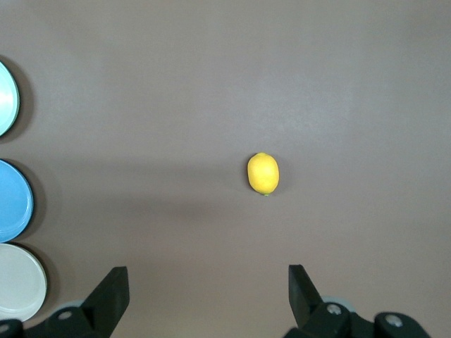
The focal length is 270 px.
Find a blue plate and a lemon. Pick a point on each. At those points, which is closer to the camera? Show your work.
Blue plate: pixel (16, 195), depth ≈ 60.5 cm
Lemon: pixel (262, 165), depth ≈ 54.9 cm
Comparison: 54.9 < 60.5
Answer: lemon
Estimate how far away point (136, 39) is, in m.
0.569
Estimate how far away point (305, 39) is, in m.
0.552
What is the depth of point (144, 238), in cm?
62.2
